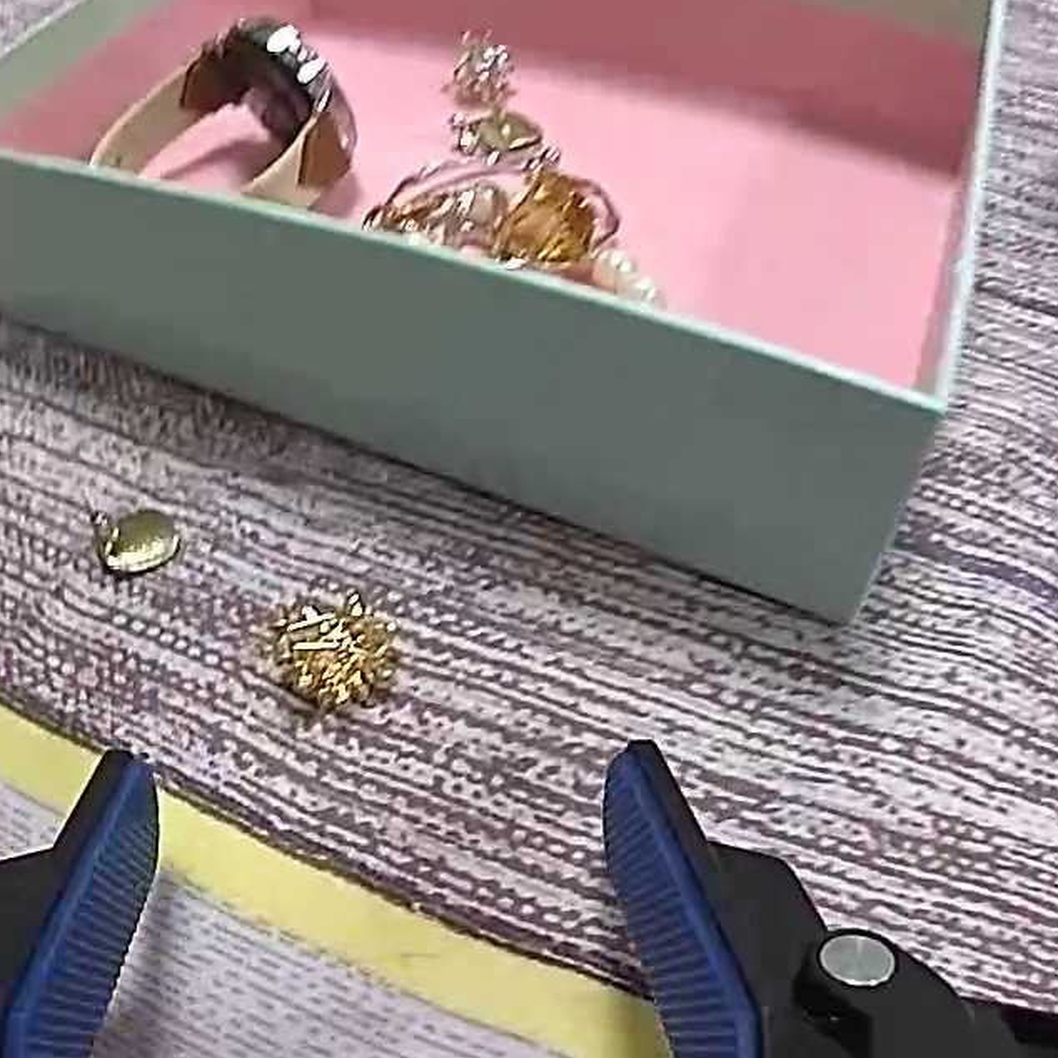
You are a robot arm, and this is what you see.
Let's figure out how wide the shiny gold brooch at (331, 651) is.
=> 1.9 centimeters
If I'm looking through this camera, how far away is the box at (423, 364)?
=> 15.2 centimeters
In three-dimensional space, how far apart are the box at (423, 364) and the shiny gold brooch at (331, 651)?
=> 4.5 centimeters
